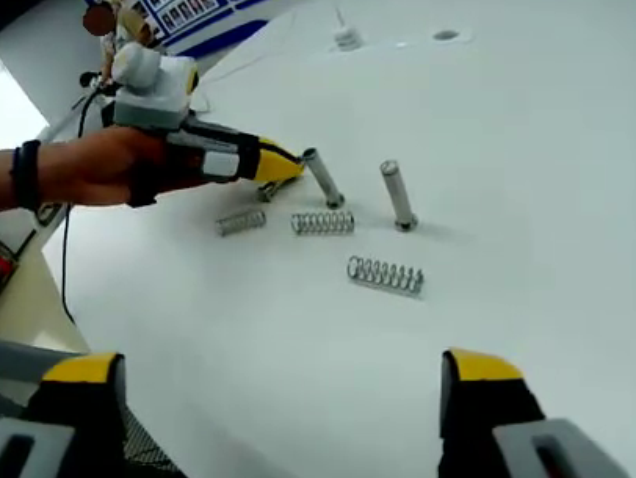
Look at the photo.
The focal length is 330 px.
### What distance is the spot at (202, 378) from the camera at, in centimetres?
Its depth is about 21.9 cm.

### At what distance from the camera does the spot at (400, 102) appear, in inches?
13.3 in.

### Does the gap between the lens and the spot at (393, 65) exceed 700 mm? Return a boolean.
false

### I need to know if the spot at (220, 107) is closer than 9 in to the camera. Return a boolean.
false

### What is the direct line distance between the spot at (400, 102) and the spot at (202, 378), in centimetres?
Close to 33.1 cm.

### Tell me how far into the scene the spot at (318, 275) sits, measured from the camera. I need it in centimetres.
It's 24.2 cm away.

